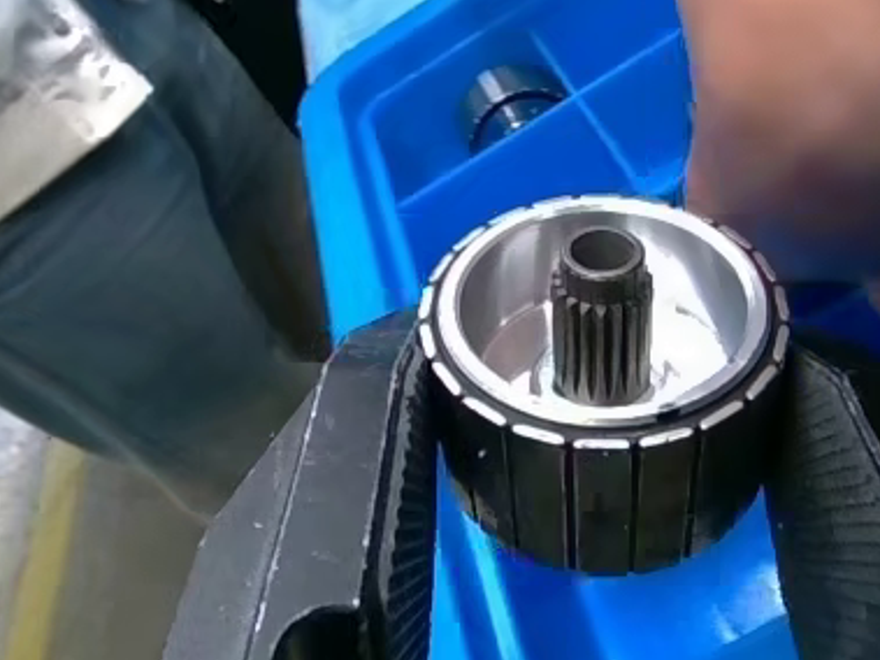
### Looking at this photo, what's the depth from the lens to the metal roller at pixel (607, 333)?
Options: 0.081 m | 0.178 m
0.081 m

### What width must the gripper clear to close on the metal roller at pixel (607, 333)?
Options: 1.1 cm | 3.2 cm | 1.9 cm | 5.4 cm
3.2 cm

